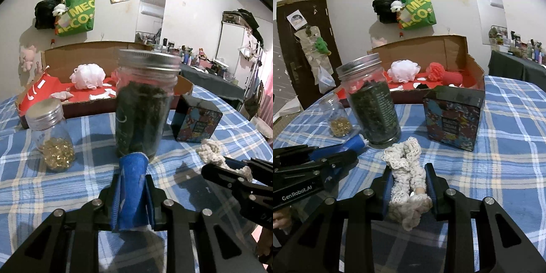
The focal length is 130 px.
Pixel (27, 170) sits 12.1 cm from the camera.
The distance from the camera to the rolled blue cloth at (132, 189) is 10.2 cm.
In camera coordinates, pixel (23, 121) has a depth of 15.6 cm.
